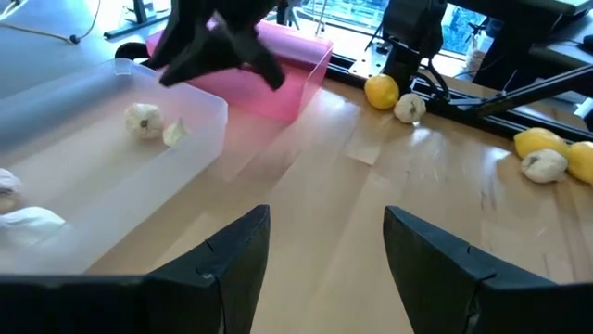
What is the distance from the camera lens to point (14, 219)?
230 millimetres

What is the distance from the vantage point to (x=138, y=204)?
0.28 meters

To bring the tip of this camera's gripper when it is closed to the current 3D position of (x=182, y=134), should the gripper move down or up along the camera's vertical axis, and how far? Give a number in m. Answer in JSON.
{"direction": "up", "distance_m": 0.064}

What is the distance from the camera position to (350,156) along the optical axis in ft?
1.34

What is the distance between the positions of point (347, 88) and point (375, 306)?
0.39 m

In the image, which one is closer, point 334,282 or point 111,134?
point 334,282

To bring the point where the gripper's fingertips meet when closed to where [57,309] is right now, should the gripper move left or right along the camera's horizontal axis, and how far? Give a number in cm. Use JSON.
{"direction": "left", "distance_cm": 4.0}

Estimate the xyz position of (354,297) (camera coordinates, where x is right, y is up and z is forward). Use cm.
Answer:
(5.0, -11.4, 26.8)

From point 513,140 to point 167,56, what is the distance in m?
0.52

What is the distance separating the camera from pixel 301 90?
412mm

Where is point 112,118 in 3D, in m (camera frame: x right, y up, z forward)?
(-0.252, 0.070, 0.402)

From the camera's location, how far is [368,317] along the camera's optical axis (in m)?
0.26

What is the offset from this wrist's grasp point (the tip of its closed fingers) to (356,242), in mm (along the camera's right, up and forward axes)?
(49, -56, 201)

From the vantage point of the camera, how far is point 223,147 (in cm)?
39.1

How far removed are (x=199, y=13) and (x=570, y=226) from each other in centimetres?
48.6

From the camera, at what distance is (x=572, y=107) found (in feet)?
1.95

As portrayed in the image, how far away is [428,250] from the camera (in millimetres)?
73

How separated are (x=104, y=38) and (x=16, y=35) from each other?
1.925 ft

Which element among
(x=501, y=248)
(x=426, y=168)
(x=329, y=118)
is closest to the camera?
(x=501, y=248)

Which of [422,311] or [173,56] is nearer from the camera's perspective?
[422,311]

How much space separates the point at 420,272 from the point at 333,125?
0.39m

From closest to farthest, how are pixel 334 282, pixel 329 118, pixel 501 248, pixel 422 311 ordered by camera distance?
pixel 422 311
pixel 334 282
pixel 501 248
pixel 329 118

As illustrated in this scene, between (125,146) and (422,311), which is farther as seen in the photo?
(125,146)

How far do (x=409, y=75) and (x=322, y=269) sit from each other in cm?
36.8

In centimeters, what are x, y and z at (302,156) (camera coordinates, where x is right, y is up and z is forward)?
(0.4, 1.8, 39.7)

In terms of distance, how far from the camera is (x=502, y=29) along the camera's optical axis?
0.67 metres

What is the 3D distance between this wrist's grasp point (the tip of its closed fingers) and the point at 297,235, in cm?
20.5
